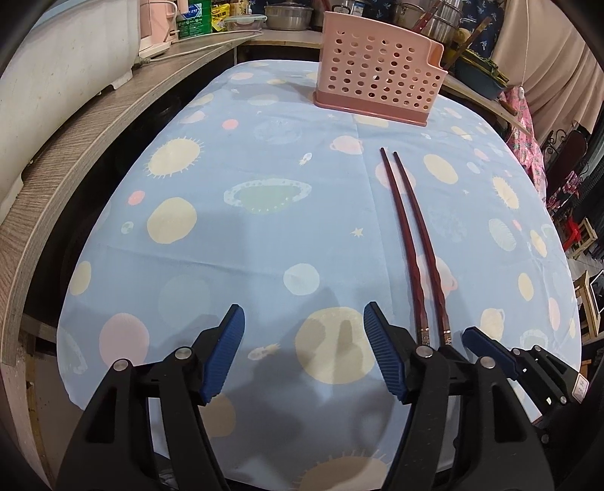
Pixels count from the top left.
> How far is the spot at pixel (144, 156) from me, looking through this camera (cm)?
About 21.4 cm.
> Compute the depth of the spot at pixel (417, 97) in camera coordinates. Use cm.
About 26.6 cm.
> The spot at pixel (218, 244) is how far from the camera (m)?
About 0.166 m.
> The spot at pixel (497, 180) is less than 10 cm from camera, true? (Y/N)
N.
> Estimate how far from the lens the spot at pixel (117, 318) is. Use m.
About 0.126 m.
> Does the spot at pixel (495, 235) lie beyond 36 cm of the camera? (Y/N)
N.
